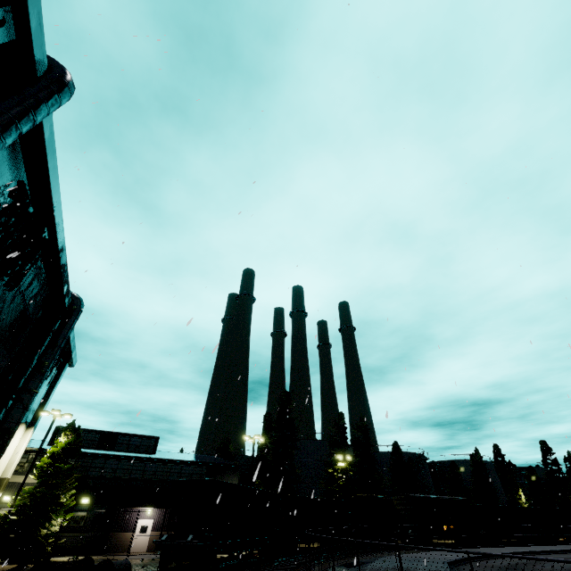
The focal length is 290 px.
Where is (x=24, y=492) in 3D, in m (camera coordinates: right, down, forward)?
(-20.42, 16.16, 22.34)

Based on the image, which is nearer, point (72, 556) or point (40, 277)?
point (40, 277)

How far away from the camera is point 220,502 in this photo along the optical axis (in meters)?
17.9

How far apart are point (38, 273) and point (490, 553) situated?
935 inches

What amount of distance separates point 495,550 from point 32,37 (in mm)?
53816

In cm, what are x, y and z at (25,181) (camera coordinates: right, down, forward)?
(-1245, -497, 1366)

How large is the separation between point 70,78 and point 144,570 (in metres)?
27.4

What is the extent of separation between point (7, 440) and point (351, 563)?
27724mm

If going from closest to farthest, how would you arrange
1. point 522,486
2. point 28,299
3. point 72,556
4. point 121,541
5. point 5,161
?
point 5,161
point 28,299
point 72,556
point 121,541
point 522,486

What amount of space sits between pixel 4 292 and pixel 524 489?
103558 millimetres

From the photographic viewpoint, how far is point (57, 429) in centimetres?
3120

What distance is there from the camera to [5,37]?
9297 millimetres

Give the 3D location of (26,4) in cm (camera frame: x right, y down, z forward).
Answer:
(-821, -891, 904)

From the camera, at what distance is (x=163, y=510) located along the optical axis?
30719 millimetres

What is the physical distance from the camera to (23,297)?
1731cm

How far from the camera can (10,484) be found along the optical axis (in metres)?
25.5

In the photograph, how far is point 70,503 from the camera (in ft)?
76.5

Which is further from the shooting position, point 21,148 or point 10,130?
point 21,148

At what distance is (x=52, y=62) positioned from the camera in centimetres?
1098

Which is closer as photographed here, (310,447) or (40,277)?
(40,277)

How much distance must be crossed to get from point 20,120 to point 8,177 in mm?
5076

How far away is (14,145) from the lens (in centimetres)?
1214

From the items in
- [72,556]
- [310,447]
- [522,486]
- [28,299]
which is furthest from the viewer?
[522,486]
